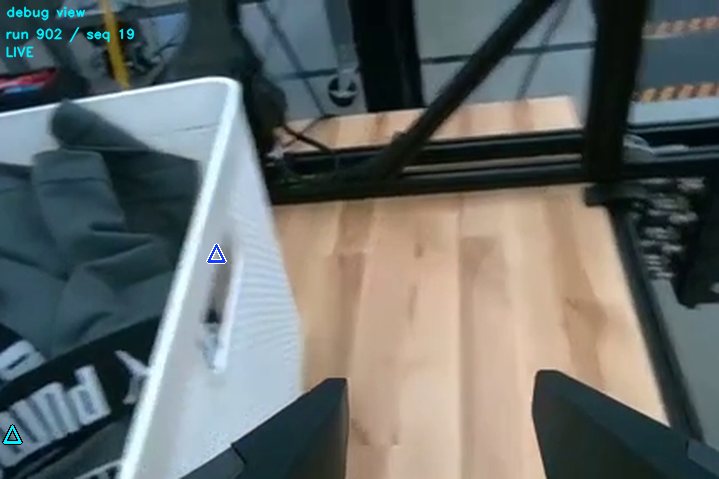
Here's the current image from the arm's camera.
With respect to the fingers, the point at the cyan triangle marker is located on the left.
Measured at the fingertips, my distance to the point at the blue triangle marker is 20.6 cm.
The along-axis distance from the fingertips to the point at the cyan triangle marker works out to 15.1 cm.
